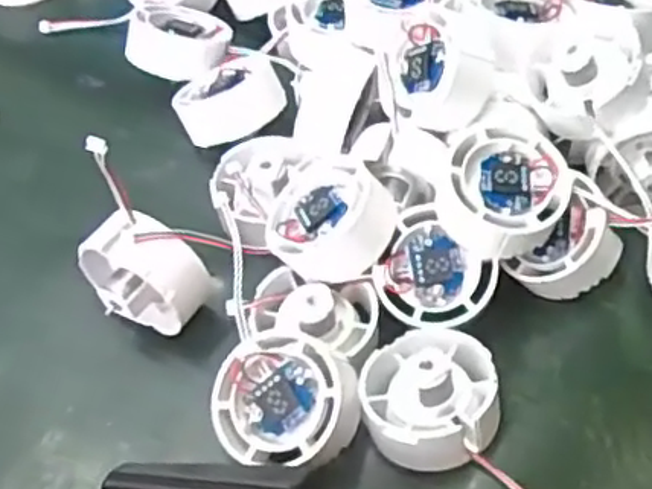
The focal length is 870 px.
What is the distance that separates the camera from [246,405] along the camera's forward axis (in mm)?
350

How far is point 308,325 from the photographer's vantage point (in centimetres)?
36.8

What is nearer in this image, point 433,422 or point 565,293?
point 433,422

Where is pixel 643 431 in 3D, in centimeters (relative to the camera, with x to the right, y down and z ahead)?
(13.0, 7.7, 34.7)

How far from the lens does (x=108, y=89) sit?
51.7 centimetres

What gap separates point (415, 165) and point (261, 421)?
0.135 metres

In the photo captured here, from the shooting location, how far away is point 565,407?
35.5 cm

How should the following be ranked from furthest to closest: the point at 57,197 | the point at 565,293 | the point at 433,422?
1. the point at 57,197
2. the point at 565,293
3. the point at 433,422

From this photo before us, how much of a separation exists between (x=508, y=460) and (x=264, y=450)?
0.315 ft

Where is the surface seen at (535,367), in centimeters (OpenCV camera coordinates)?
(8.9, 5.3, 36.5)

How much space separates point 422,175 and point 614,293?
10.2 cm

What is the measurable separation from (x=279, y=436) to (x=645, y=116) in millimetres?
212

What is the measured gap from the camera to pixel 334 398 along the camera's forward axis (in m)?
0.333

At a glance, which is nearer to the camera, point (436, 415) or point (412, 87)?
point (436, 415)

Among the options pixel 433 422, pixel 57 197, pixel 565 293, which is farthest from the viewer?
pixel 57 197

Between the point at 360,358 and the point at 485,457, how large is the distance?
0.065m

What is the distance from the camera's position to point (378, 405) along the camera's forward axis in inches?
13.72

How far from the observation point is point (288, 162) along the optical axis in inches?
16.59

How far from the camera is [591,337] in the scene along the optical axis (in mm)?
374

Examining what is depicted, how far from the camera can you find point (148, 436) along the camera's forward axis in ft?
1.237

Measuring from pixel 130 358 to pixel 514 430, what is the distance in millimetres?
173

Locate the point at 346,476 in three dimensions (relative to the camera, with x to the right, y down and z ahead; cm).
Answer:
(0.9, 9.4, 35.2)

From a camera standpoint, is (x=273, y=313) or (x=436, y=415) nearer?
(x=436, y=415)
